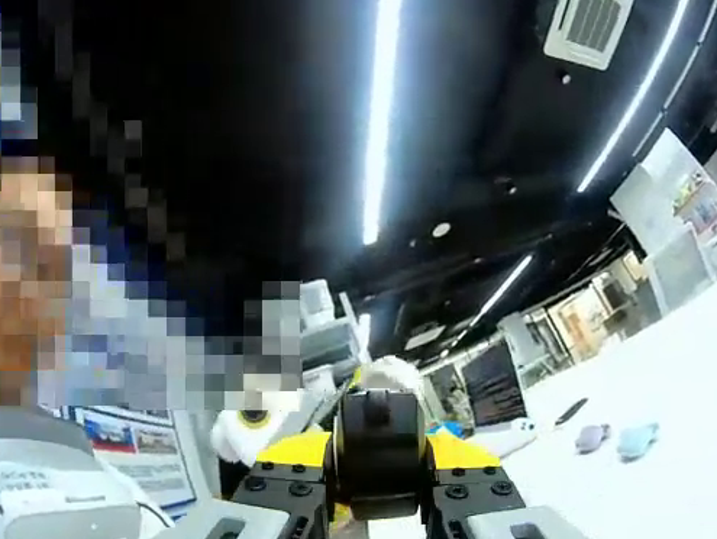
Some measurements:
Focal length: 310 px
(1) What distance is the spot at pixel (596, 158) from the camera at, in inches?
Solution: 116 inches
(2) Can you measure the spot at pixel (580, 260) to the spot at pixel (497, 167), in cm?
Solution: 375 centimeters
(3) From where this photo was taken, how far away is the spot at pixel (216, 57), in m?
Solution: 1.35 meters
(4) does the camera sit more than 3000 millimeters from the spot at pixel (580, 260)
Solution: yes
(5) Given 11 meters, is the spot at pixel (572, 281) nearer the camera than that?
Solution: yes
